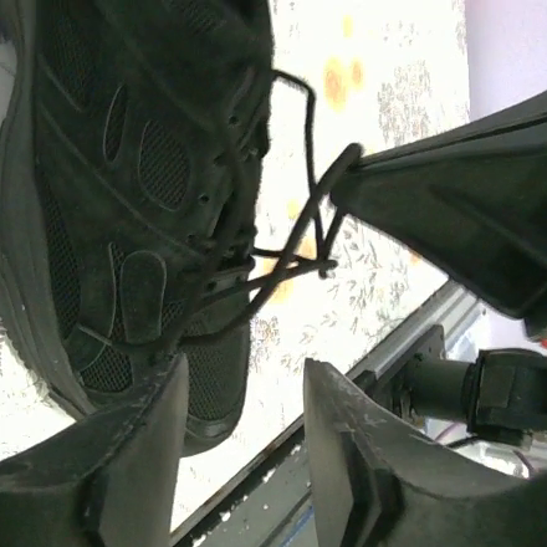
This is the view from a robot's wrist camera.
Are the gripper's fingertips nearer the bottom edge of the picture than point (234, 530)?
no
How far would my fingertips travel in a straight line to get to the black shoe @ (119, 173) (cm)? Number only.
8.6
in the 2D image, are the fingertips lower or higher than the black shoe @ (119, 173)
lower
